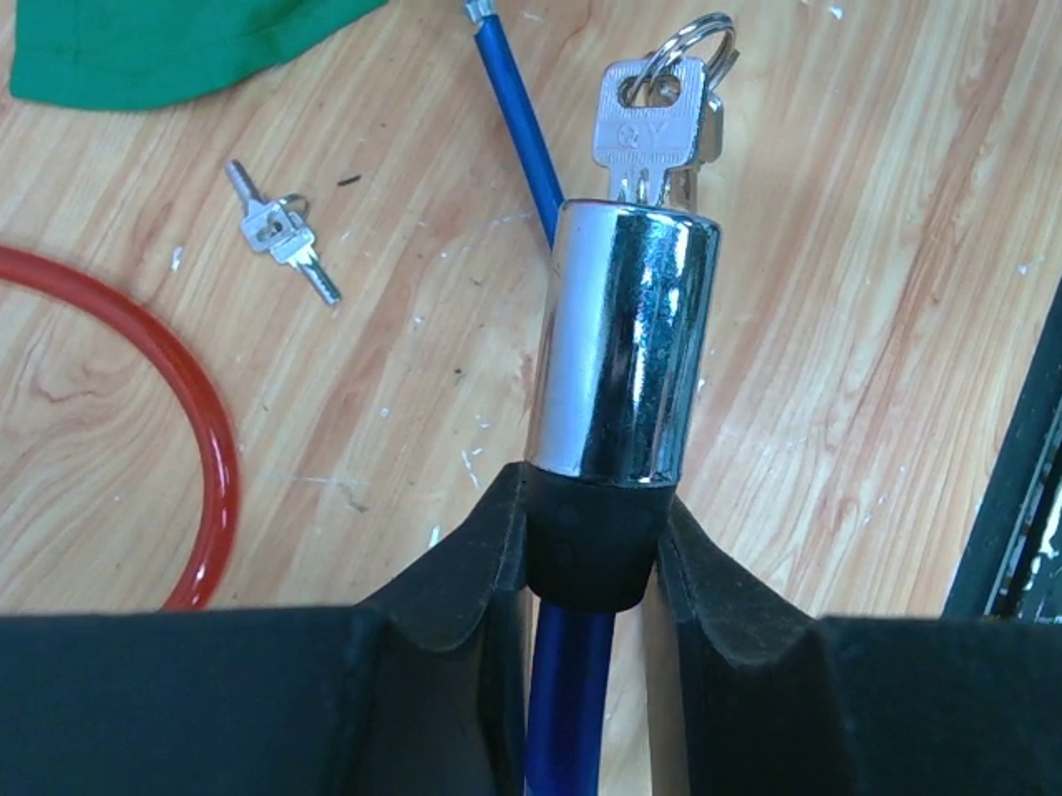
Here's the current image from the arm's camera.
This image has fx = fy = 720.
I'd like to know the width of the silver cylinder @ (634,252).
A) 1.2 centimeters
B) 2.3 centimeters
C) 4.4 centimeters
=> B) 2.3 centimeters
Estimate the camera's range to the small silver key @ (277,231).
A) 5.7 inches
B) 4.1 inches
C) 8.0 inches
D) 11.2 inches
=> D) 11.2 inches
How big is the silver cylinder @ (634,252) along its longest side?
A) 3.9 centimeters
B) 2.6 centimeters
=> A) 3.9 centimeters
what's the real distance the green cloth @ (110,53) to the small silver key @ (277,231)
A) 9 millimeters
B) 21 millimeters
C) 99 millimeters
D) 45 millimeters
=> C) 99 millimeters
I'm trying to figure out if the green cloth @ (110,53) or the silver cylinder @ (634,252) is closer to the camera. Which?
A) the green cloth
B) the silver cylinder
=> B) the silver cylinder
